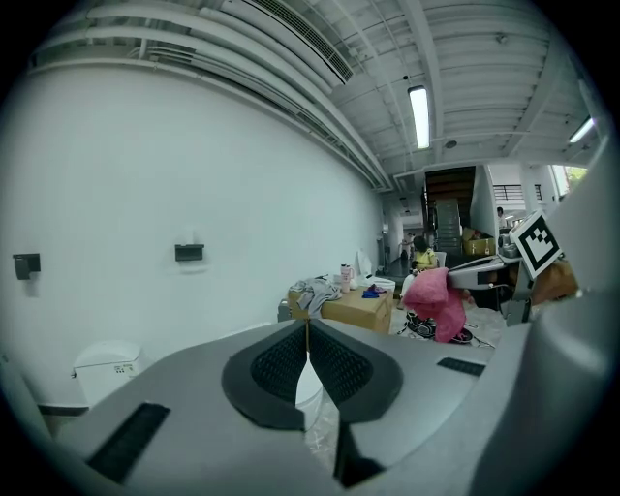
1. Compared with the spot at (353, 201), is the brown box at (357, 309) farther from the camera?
no
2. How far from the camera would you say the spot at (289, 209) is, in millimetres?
1289
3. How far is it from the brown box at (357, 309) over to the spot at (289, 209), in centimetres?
98.0
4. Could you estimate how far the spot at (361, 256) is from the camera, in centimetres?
232.7
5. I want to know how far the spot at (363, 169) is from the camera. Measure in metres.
2.427
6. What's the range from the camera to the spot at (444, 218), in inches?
88.6
